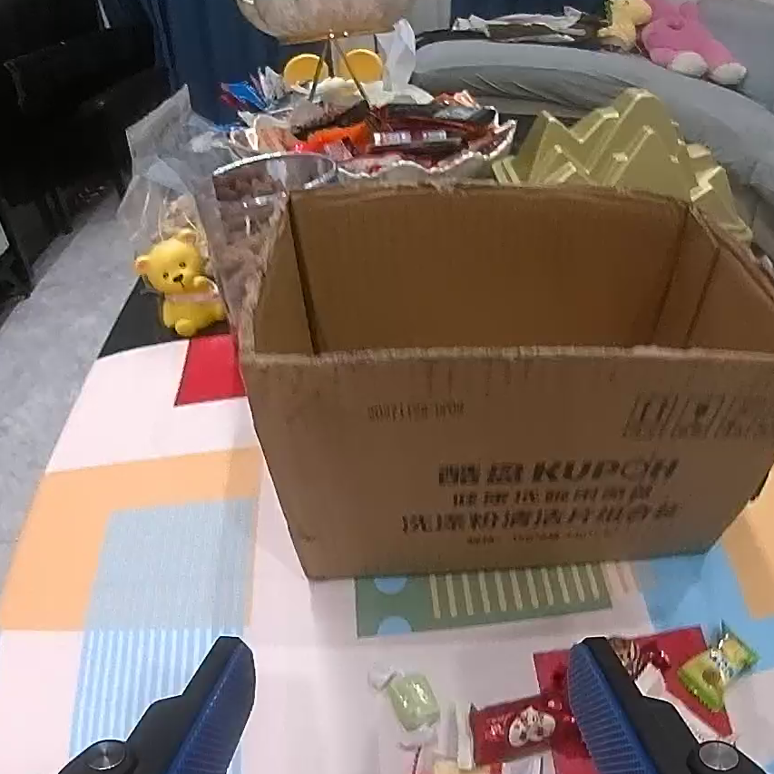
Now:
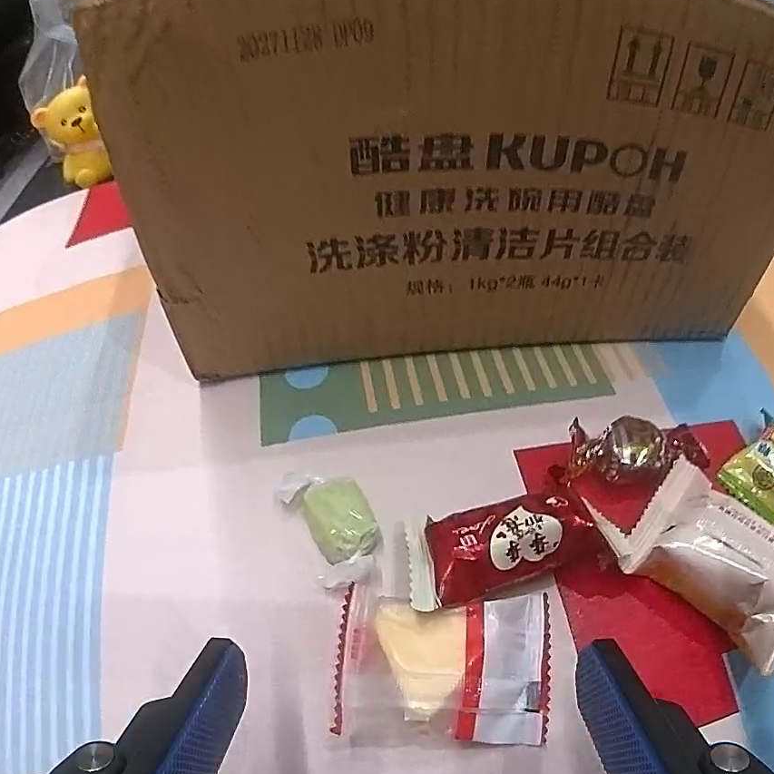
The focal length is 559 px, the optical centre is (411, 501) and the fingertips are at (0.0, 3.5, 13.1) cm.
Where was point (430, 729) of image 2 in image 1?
out of view
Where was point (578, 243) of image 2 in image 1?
[593, 515]
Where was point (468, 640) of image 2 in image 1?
out of view
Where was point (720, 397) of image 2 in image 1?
[694, 605]
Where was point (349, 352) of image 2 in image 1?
[422, 568]
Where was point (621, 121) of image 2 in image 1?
[631, 448]
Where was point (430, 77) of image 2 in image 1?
[499, 434]
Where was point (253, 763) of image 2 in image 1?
out of view
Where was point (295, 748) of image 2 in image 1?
out of view
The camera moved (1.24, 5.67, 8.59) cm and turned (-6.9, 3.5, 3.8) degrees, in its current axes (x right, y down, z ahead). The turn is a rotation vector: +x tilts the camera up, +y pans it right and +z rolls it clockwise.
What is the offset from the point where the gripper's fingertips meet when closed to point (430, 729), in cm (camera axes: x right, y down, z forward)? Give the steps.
In image 1: out of view, so can't triangulate
Estimated depth ≈ 13.6 cm
Right of the camera ≈ 0.5 cm
Down from the camera ≈ 5.9 cm
From the fingertips = (right, down, depth) − fingertips = (0.5, 5.9, 13.6) − (0.0, 3.5, 13.1) = (0.5, 2.4, 0.5) cm
Would the fingertips close on that exact spot? no
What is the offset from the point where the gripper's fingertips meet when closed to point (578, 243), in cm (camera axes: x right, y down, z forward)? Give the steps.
In image 1: (593, 515)
Lens distortion: too large to triangulate
Estimated depth ≈ 16.5 cm
Right of the camera ≈ 5.5 cm
Down from the camera ≈ -8.5 cm
From the fingertips = (right, down, depth) − fingertips = (5.5, -8.5, 16.5) − (0.0, 3.5, 13.1) = (5.5, -12.0, 3.4) cm
Would the fingertips close on that exact spot? no
